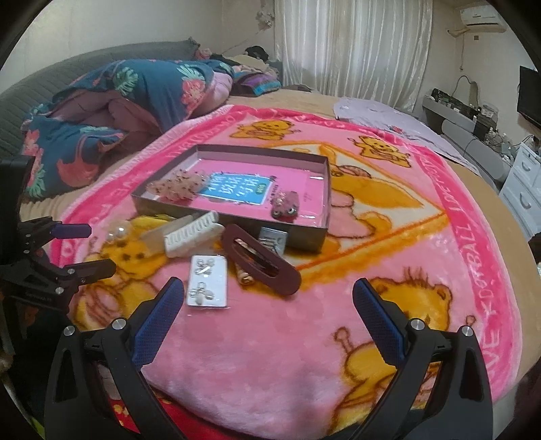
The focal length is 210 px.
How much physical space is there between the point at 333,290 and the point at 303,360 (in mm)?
86

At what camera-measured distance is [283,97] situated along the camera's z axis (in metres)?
1.198

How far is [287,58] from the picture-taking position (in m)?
2.100

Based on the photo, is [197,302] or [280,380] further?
[197,302]

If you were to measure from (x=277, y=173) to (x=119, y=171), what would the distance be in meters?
0.409

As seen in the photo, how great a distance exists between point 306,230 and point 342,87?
276.1cm

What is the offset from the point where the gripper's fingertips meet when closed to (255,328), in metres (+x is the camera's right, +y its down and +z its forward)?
(-0.014, 0.066, 0.054)

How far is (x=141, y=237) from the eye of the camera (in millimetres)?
222

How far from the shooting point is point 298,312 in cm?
19.6

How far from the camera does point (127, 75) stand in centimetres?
39.2

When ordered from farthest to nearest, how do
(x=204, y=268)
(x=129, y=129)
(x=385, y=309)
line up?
1. (x=129, y=129)
2. (x=204, y=268)
3. (x=385, y=309)

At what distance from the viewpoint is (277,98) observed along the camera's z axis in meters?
1.160

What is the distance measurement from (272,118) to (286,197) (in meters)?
0.563

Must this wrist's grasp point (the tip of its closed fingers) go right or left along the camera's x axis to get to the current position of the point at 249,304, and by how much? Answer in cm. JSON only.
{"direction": "left", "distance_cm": 2.1}

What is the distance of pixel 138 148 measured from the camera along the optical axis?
1.938 feet

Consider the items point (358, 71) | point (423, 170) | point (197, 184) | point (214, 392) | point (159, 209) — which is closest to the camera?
point (214, 392)

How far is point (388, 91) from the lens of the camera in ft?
6.535

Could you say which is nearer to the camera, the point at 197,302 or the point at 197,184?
the point at 197,302

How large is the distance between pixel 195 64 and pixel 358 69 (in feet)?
7.554

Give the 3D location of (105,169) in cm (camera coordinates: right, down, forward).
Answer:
(-50.5, -16.4, 48.2)

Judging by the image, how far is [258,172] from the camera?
16.08 inches

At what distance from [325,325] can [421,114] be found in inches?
126.47

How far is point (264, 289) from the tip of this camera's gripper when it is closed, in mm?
92

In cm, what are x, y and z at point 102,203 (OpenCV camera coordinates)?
(-35.3, -4.1, 33.7)

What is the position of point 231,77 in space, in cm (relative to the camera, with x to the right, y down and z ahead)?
(-23.6, -92.4, 107.7)

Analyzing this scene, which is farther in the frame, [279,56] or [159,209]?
[279,56]

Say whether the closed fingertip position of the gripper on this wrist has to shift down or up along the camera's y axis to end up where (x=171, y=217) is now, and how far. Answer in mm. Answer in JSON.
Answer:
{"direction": "up", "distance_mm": 43}
